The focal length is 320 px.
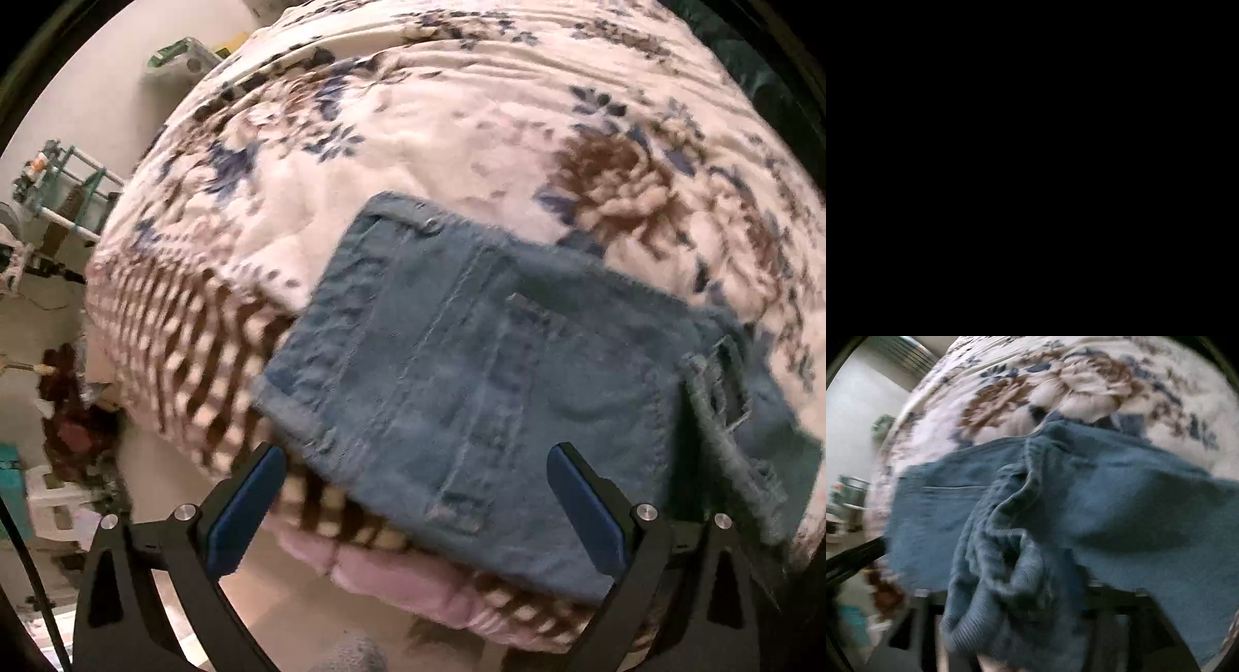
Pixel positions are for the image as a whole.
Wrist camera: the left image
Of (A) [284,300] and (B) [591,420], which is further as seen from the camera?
(A) [284,300]

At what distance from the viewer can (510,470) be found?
0.160m

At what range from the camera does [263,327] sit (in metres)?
0.215

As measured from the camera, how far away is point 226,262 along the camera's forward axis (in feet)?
0.808

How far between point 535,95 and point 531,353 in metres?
0.282

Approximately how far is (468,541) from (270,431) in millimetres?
148

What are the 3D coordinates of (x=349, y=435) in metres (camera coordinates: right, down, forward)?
(-0.037, 0.047, 0.165)

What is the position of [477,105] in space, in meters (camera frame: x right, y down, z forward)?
(0.060, -0.242, 0.241)

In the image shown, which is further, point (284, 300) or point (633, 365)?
point (284, 300)

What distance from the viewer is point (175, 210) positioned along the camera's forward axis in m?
0.286

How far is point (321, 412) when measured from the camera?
6.70 inches

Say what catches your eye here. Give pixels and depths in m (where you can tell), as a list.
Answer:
- blue denim pants (464, 372): 0.177 m
- cluttered shelf (57, 207)
- floral blanket (464, 128): 0.237 m

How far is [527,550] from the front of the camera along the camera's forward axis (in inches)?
5.72

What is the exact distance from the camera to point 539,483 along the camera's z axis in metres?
0.159

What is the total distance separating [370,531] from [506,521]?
8.9cm

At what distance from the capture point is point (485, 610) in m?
0.162

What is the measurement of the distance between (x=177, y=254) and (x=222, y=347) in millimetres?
152

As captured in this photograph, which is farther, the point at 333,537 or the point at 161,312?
the point at 161,312
